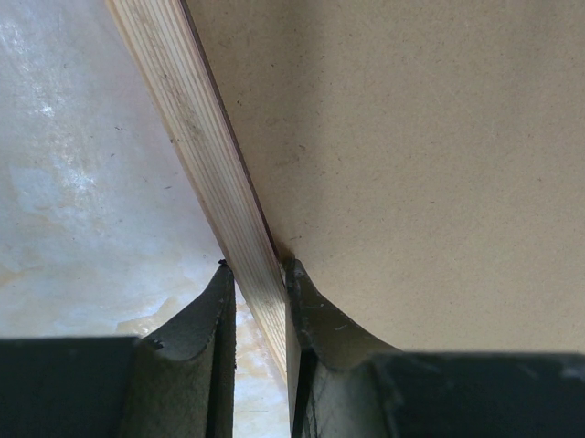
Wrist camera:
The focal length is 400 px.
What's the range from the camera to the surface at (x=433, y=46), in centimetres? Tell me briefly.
The camera is separated from the surface at (x=433, y=46) by 12.5 centimetres.
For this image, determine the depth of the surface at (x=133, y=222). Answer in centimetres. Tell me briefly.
From where the picture was taken, the surface at (x=133, y=222) is about 13.6 centimetres away.
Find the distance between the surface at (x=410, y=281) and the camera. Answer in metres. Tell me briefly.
The surface at (x=410, y=281) is at a depth of 0.181 metres.
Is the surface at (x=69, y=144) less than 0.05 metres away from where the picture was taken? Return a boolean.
false
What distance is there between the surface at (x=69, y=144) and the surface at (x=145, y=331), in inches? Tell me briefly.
Taking depth into account, the surface at (x=69, y=144) and the surface at (x=145, y=331) are 3.5 inches apart.
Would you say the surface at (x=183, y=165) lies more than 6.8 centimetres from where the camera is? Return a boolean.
true
